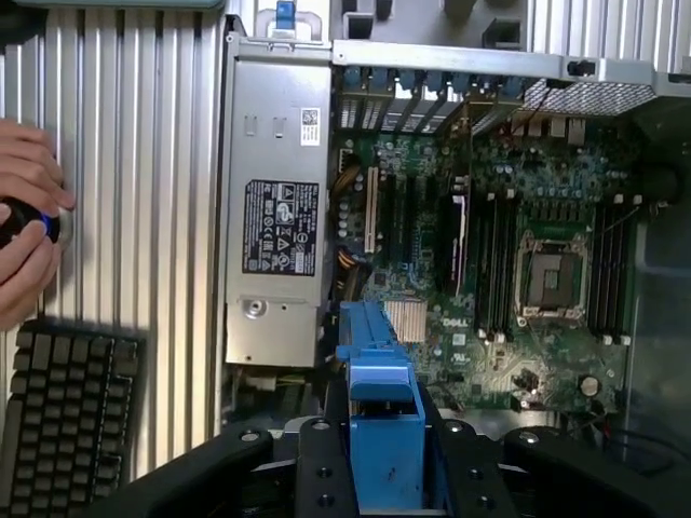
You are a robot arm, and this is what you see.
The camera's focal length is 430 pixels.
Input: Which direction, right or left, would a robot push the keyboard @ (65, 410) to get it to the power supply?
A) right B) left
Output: A
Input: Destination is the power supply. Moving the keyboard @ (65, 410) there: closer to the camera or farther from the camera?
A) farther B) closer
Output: B
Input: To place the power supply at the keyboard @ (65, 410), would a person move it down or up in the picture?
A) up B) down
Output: B
